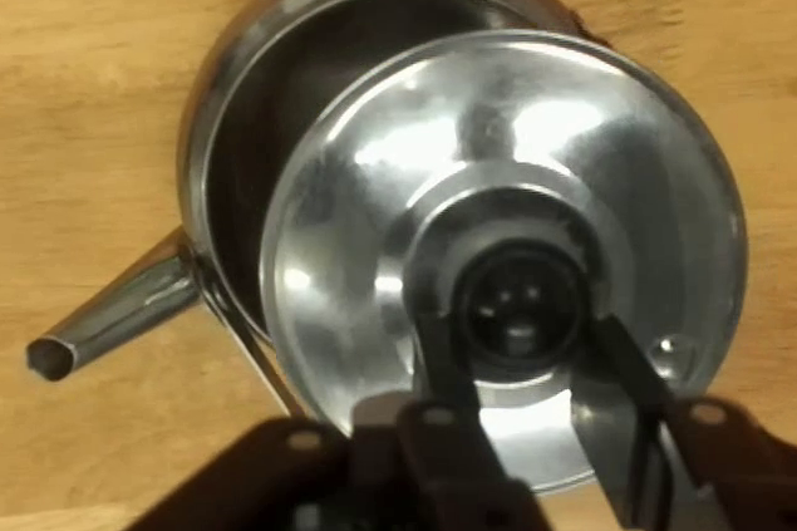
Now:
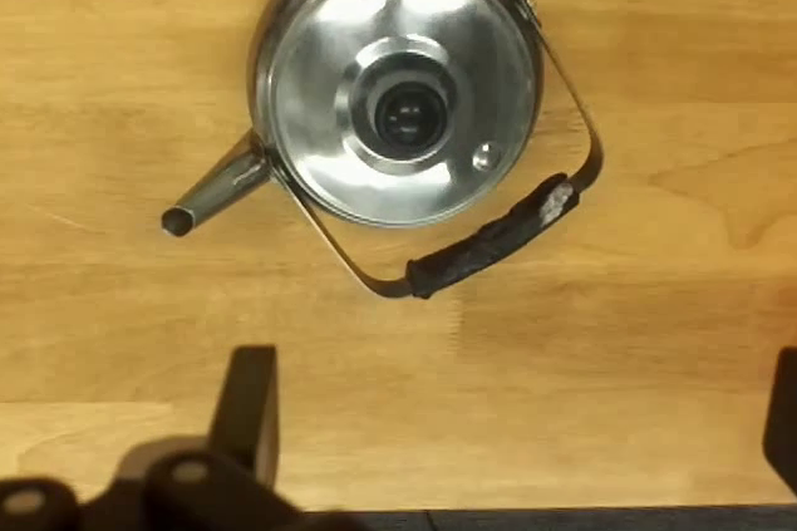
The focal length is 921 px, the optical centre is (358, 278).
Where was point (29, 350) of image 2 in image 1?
out of view
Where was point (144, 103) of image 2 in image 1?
[19, 55]
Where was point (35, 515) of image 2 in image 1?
on the gripper
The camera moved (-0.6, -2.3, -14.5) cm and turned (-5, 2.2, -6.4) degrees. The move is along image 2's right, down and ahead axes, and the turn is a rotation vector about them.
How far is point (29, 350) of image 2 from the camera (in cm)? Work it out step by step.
Same point in image 1: out of view, so can't triangulate
Estimated depth ≈ 45.6 cm
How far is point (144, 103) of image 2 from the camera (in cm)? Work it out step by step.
Same point in image 1: (19, 55)
Lens distortion: small
Corrected for the turn = (19, 55) rotated by (5, -2.2, 6.4) degrees = (1, -76)
Shift in y = -76 - 103 = -179 px
Pixels from centre = -76 - 278 = -354 px
Depth = (focal length * move down - pixels from centre * move ahead) / shift = (921 * (-2.3) - (-354) * (-14.5)) / (-179) = (-2118.3 - 5133) / (-179) = -7251.3 / (-179) = 40.5 cm
